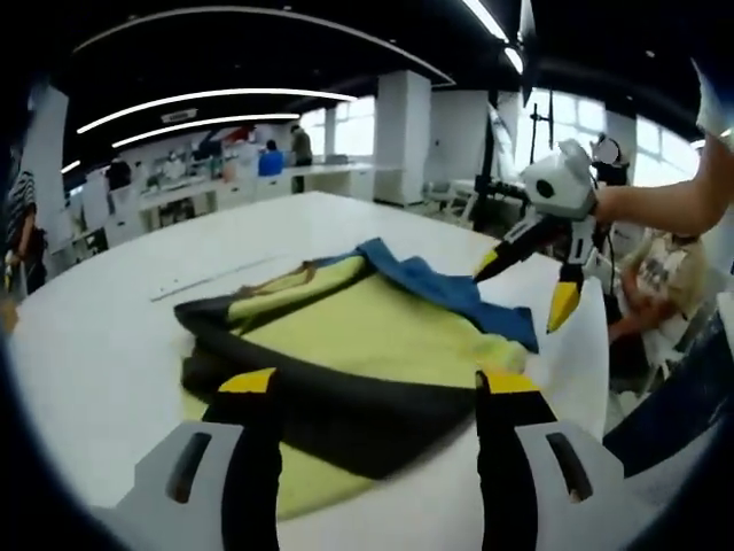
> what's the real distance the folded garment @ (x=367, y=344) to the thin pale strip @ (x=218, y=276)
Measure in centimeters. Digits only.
30.6
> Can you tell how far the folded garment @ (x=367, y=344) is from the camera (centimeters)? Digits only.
25.3
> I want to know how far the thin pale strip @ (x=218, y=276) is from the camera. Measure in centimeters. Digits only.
37.0
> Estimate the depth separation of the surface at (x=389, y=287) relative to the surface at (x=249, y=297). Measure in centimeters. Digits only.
8.0
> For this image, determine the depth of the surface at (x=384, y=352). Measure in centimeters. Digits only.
24.2
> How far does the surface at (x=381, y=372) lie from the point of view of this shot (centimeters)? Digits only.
21.8
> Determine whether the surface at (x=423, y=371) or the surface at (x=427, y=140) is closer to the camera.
surface at (x=423, y=371)
